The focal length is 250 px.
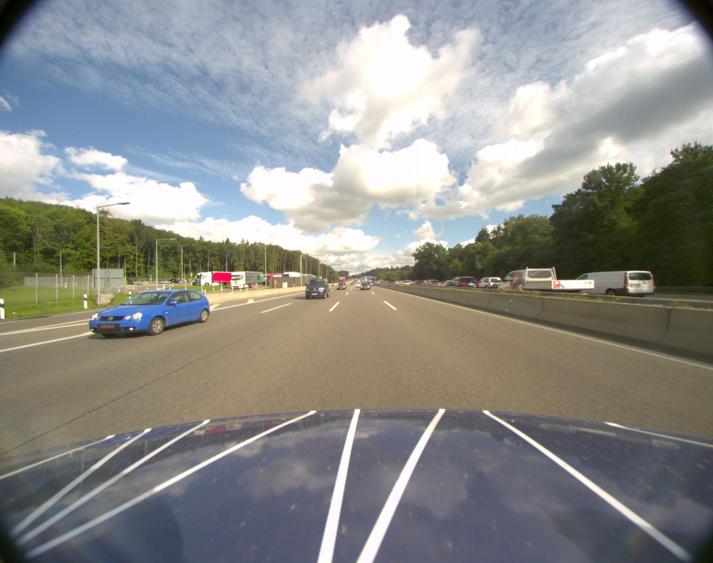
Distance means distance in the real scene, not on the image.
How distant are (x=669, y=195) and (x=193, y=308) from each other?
4507 centimetres

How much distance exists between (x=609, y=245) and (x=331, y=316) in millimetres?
42525

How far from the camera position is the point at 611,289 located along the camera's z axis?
55.3ft

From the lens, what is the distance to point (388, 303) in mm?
18377

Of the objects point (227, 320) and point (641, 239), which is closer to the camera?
point (227, 320)

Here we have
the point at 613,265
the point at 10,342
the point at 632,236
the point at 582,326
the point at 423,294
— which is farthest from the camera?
the point at 613,265

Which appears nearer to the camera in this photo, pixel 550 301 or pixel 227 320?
pixel 550 301

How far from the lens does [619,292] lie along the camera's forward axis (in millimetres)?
16265

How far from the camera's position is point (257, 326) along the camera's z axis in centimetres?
1004

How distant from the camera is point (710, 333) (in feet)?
14.9

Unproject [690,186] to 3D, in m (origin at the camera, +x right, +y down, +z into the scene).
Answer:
(35.66, -10.44, 26.85)

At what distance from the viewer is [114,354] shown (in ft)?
20.7

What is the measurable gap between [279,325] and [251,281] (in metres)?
55.9

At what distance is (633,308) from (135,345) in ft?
46.2

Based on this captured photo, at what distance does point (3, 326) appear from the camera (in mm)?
12215

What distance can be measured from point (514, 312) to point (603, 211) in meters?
40.5

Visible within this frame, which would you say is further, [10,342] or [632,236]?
[632,236]

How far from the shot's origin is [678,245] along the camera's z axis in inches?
1099

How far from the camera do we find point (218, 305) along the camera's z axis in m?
20.4

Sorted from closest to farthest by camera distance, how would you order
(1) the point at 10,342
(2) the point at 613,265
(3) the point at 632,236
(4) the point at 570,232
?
1. (1) the point at 10,342
2. (3) the point at 632,236
3. (2) the point at 613,265
4. (4) the point at 570,232

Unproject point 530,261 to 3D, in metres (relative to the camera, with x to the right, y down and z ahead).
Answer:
(34.43, -4.66, 49.99)

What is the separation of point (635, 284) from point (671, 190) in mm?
28922

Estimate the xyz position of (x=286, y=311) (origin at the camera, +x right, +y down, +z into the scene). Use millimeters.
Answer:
(-4202, 1619, 14765)
